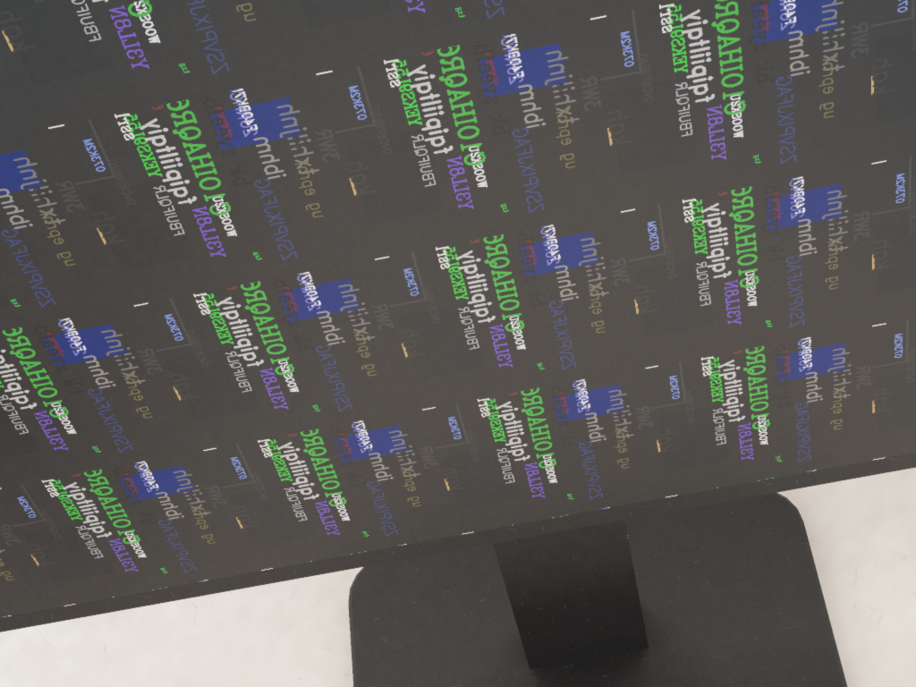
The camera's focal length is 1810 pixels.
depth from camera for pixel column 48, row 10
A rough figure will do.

about 51 cm

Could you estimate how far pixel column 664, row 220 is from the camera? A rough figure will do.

about 60 cm

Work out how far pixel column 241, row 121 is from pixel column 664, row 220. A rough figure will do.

about 14 cm

